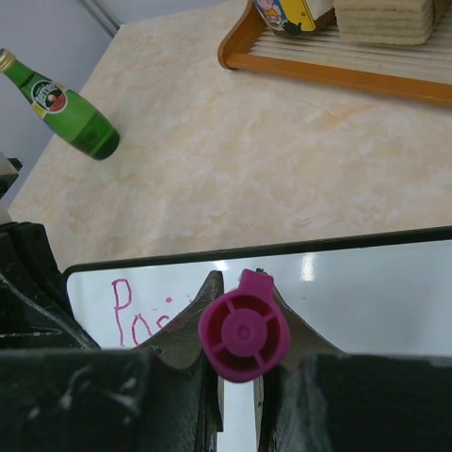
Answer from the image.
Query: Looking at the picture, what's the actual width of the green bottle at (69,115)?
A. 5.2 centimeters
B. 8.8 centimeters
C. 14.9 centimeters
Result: A
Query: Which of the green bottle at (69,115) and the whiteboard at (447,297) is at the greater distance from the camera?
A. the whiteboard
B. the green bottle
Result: B
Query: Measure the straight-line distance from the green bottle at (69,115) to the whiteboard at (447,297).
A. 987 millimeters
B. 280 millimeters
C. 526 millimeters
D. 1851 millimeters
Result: C
